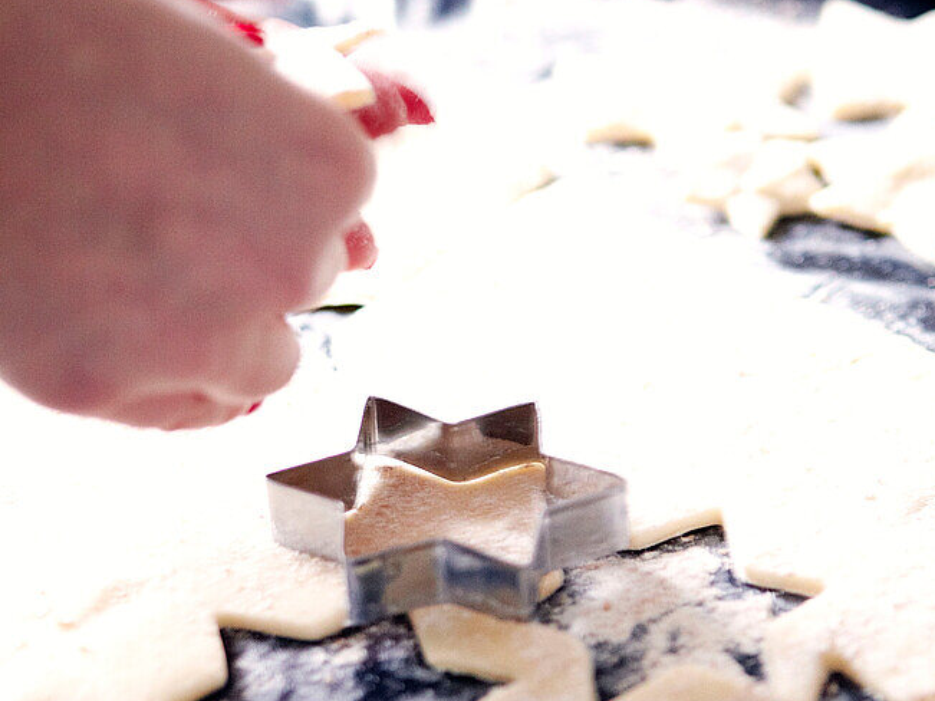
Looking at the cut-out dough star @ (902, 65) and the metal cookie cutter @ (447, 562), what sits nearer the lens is the metal cookie cutter.
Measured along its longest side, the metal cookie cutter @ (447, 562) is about 0.071 meters.
